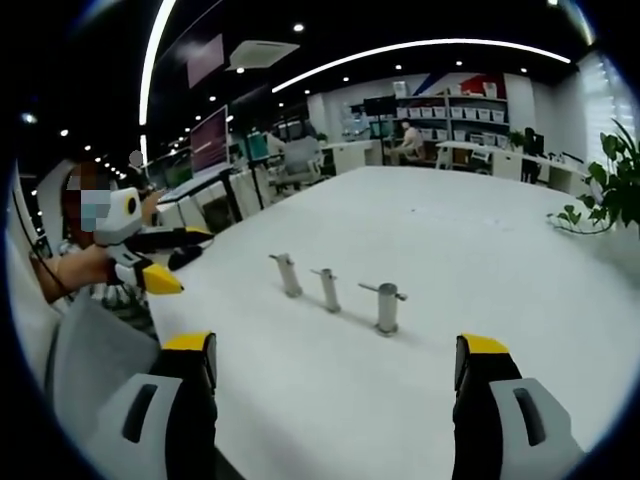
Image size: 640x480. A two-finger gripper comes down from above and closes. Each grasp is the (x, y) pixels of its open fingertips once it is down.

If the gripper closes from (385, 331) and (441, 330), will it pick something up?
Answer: No

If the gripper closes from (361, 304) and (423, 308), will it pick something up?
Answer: Yes

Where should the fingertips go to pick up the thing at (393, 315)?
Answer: [[372, 307], [411, 309]]

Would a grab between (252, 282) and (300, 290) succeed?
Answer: No

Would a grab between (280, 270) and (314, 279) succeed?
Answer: No

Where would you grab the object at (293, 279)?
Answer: [[261, 272], [308, 276]]

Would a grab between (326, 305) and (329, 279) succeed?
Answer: Yes

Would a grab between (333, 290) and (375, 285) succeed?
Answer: No

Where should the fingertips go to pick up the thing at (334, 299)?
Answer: [[310, 291], [352, 291]]

